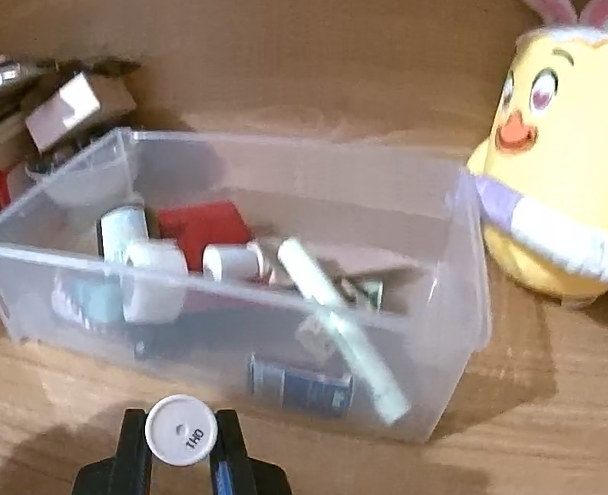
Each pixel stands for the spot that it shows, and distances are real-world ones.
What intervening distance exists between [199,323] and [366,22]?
278mm

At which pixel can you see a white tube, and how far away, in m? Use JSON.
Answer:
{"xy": [181, 430], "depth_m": 0.106}

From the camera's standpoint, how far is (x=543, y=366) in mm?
254

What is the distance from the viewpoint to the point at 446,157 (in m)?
0.400

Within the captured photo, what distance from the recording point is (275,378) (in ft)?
0.694

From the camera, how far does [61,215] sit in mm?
283

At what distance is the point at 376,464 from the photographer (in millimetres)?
201

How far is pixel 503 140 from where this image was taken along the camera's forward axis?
0.935 feet

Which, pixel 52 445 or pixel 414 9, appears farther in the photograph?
pixel 414 9

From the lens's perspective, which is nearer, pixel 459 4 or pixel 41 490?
pixel 41 490

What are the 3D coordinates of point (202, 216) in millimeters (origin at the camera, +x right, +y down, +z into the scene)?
(-68, -21, 314)

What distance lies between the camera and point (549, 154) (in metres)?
0.246

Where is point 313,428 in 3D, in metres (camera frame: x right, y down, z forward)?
(0.007, 0.085, 0.217)

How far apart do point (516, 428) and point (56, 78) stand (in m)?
0.402

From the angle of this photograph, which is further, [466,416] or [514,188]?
[514,188]

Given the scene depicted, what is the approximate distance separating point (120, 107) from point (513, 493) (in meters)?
0.392

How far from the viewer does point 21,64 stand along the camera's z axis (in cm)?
36.0

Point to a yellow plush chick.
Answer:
(575, 161)

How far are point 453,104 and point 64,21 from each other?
1.149 ft

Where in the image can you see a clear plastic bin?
(467, 291)
